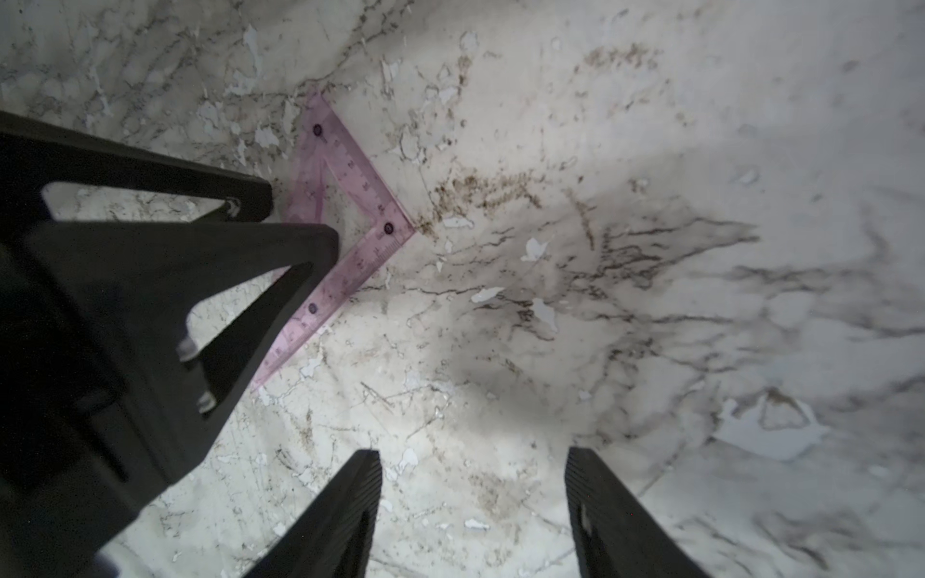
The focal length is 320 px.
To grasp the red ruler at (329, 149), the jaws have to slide left.
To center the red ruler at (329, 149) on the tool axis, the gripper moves 2 in left and 3 in up.
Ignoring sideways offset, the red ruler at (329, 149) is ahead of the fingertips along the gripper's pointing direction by 3 in.
